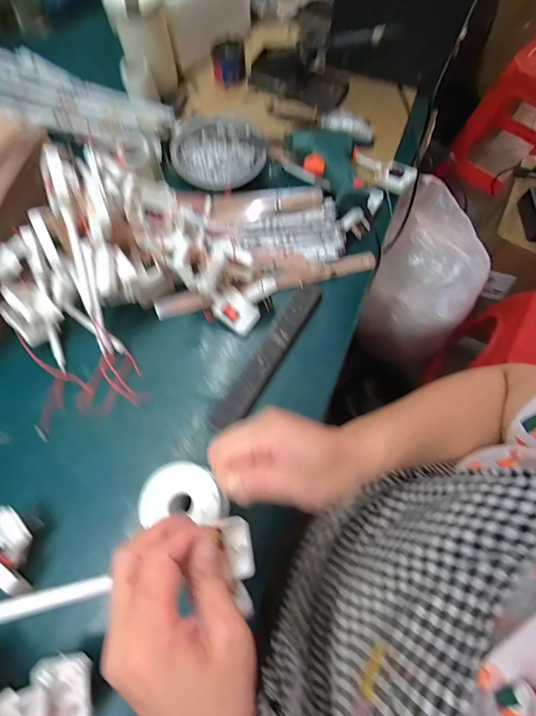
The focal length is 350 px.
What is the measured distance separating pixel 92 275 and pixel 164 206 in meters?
0.104

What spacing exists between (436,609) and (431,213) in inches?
27.87

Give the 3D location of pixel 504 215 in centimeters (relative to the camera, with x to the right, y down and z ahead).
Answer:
(65.0, -39.2, 95.5)

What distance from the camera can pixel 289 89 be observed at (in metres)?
0.529

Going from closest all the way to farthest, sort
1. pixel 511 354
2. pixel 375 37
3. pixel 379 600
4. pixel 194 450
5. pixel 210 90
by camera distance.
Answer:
1. pixel 379 600
2. pixel 194 450
3. pixel 375 37
4. pixel 210 90
5. pixel 511 354

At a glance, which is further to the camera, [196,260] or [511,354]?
[511,354]

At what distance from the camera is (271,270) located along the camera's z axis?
0.443 metres

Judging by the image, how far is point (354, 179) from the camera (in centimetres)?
42.2

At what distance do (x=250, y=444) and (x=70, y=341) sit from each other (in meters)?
0.295

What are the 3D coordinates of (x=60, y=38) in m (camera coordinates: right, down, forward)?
(-0.354, -0.546, 0.594)

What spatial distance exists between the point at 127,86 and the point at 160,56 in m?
0.064

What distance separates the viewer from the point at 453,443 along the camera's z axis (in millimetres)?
320

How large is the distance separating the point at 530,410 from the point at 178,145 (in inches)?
19.93

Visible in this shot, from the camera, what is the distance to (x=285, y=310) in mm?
420

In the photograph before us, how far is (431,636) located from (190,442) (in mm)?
257

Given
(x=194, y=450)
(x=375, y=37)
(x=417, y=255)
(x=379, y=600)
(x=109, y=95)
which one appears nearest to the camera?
(x=379, y=600)

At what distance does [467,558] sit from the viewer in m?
0.227

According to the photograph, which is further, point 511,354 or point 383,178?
point 511,354

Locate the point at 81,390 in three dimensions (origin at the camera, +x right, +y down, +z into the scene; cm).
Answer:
(-21.1, 3.7, 39.3)

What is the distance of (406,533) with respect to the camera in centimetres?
27.5

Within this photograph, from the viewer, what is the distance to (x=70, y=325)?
0.419m

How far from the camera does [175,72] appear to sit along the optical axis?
0.534m
